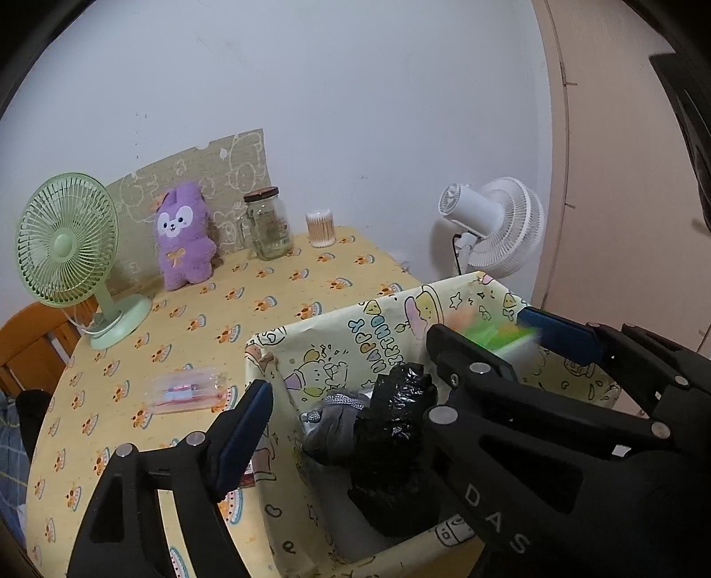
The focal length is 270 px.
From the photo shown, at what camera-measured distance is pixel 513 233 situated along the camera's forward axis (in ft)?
1.88

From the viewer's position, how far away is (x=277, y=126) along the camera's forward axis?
0.50 metres

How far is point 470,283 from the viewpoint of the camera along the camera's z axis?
0.709ft

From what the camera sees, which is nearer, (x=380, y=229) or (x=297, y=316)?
(x=297, y=316)

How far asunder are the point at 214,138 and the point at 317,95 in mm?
258

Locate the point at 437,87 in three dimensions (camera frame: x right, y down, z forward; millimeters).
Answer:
(220, -626, 554)

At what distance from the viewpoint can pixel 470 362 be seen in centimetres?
9.1

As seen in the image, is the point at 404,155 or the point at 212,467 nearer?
the point at 212,467

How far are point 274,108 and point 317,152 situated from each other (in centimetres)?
15.7

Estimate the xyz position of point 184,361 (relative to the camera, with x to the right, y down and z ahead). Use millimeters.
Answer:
(-234, 67, 310)

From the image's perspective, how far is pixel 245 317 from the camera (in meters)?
0.38

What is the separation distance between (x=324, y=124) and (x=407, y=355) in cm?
58.4

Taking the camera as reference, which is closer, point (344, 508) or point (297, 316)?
point (344, 508)

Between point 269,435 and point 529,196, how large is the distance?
0.72 m

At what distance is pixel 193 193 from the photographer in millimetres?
470

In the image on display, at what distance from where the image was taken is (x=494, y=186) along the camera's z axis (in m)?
0.64

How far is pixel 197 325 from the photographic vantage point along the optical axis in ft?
1.23

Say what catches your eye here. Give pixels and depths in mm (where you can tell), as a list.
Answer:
- yellow cartoon-print box [382, 316]: 199 mm
- cotton swab tub [320, 228]: 547 mm
- glass jar [269, 222]
- green fan [67, 245]
- black crumpled bag [396, 427]
- purple plush [182, 236]: 455 mm
